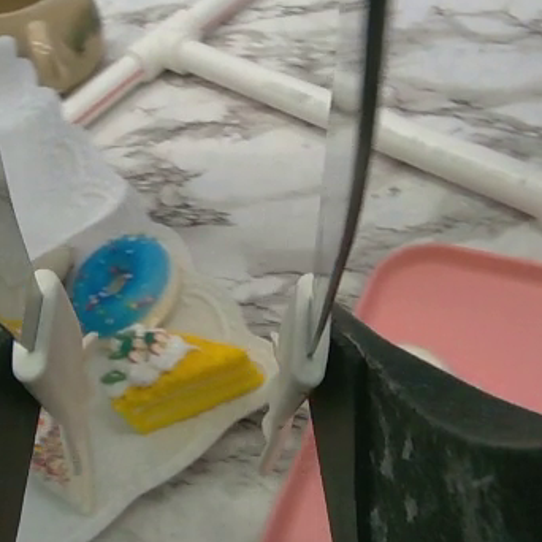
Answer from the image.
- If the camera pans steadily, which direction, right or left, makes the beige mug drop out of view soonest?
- right
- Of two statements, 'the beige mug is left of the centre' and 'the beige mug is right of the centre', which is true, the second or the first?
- the first
